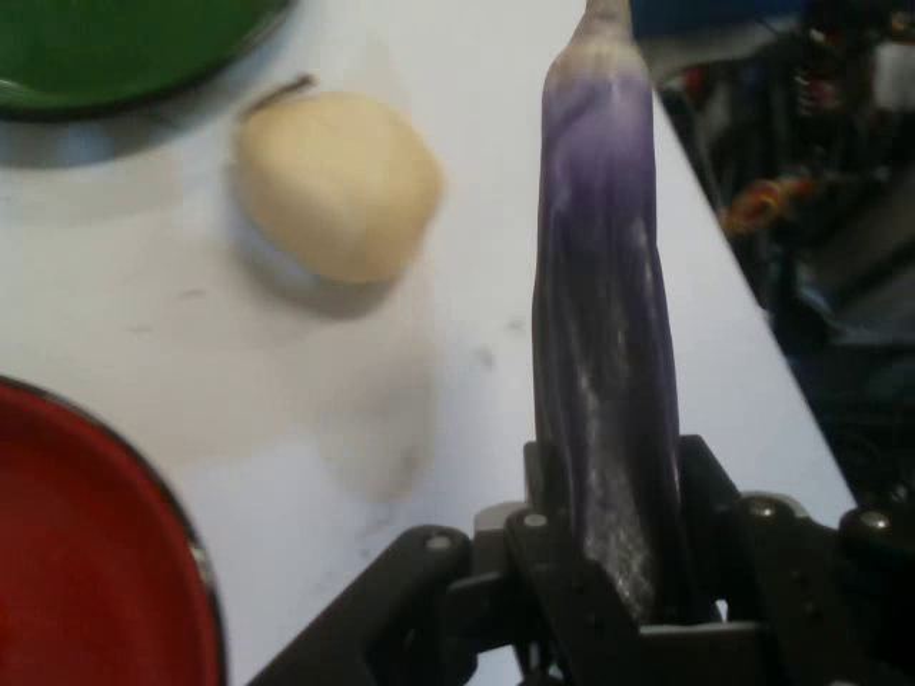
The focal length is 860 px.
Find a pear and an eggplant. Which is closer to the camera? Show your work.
Pear: at (338, 182), depth ≈ 34.3 cm
Eggplant: at (609, 343), depth ≈ 17.4 cm
Depths: 17.4 < 34.3
Answer: eggplant
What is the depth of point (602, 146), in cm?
18.3
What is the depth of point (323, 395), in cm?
36.6
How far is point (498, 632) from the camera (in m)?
0.136
